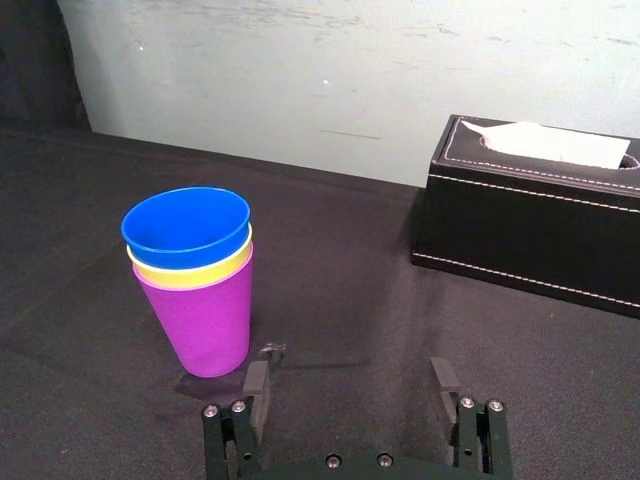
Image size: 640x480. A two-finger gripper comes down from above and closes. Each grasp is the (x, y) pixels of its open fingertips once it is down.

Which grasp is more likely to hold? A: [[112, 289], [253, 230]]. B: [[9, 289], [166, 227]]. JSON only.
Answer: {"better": "A", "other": "slips"}

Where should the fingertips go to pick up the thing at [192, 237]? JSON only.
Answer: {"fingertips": [[111, 278], [271, 245]]}

